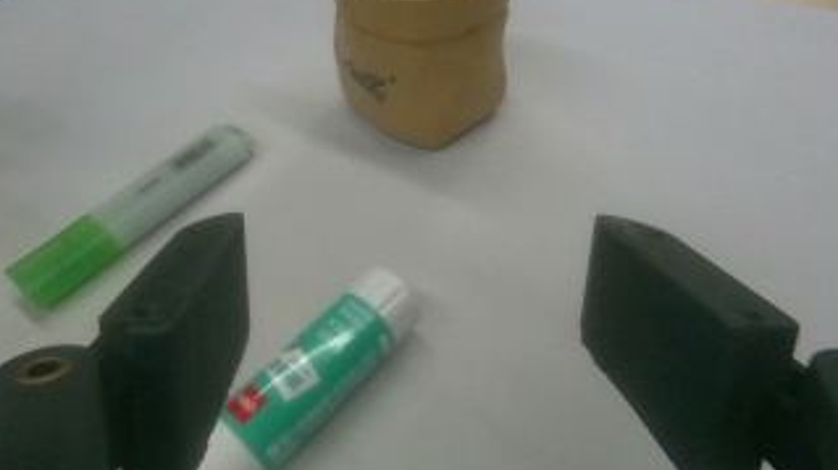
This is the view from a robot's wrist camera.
A gripper closing on the highlighter located at 53,271 needs an opening of about 0.9 inches.
The overall length of the highlighter located at 53,271 works out to 4.6 inches.
